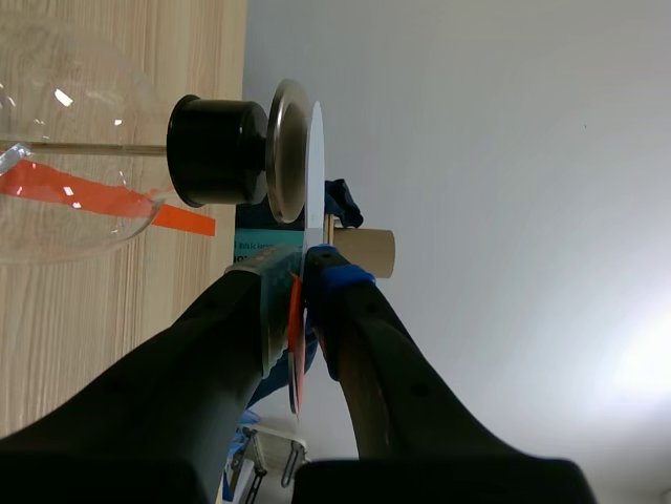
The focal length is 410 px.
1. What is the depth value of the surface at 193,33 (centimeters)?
38.5 cm
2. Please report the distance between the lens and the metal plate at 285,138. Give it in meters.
0.128 m
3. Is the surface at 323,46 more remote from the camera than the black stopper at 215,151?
Yep
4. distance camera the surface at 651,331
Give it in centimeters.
130.9 cm
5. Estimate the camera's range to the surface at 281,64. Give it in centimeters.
97.0 cm
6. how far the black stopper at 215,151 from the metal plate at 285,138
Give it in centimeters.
2.4 cm
